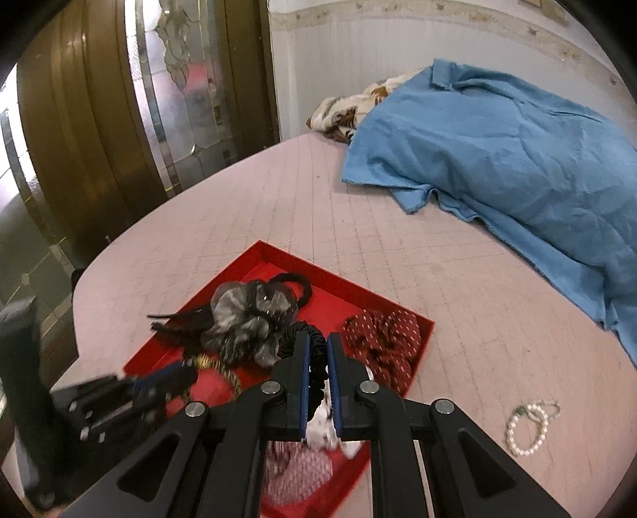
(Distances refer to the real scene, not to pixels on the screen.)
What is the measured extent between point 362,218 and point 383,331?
227 millimetres

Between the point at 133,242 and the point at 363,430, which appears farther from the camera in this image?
the point at 133,242

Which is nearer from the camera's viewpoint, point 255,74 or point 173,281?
point 173,281

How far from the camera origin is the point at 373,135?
475 mm

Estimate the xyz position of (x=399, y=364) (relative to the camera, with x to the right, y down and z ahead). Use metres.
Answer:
(0.073, 0.076, 0.189)

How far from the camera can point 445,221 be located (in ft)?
1.318

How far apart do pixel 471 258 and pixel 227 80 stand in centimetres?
101.2

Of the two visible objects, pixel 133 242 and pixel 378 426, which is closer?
pixel 378 426

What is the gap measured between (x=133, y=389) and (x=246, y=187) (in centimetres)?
45.7

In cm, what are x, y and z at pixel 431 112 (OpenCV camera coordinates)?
(27.6, -38.5, 43.4)

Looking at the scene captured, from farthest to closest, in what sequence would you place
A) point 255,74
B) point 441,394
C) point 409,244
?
point 255,74 → point 409,244 → point 441,394

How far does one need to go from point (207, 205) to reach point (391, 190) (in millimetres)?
371

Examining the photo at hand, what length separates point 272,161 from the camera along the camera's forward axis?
57.6 centimetres

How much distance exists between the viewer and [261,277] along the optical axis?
31.0cm

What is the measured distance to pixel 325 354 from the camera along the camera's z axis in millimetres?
109

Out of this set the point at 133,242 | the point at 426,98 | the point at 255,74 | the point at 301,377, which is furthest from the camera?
the point at 255,74

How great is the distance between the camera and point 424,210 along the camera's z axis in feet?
1.384

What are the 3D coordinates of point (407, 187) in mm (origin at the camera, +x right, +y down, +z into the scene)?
(182, -170, 431)

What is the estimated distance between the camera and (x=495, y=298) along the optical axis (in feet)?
0.925

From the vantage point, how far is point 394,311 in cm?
24.6

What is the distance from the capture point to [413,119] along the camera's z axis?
1.428 feet

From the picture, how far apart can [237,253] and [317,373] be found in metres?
0.278

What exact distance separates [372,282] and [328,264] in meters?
0.064
